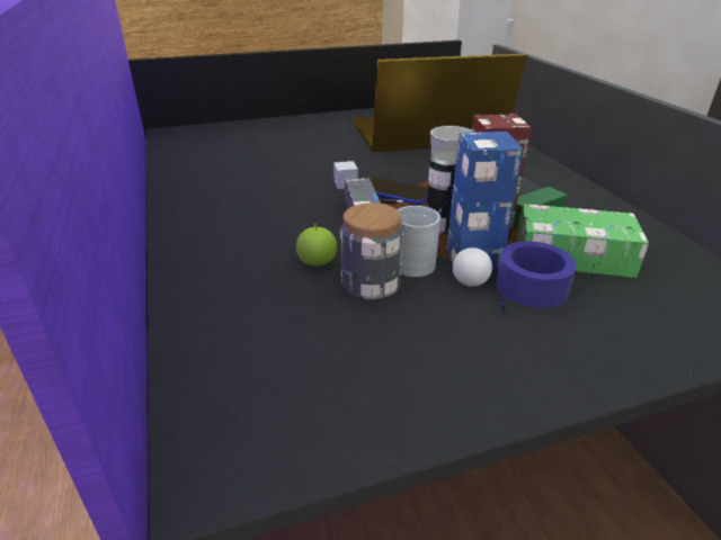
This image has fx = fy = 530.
The camera's distance to pixel (495, 138) comes out to 75.0 cm.
Between the phone at (399, 190) and the can at (442, 186), the distance is 19.3 cm.
The distance of the block at (345, 172) from the box at (588, 237) is about 48.0 cm.
In this image, pixel (391, 197) is behind the can at (442, 186) by roughly 16.6 cm.
The camera is separated from the phone at (399, 190) by 104.8 cm.
A straight line from pixel (391, 197) to pixel (193, 375) would be 54.6 cm long.
Measured from the camera, the block at (345, 172) is 105.8 cm away.
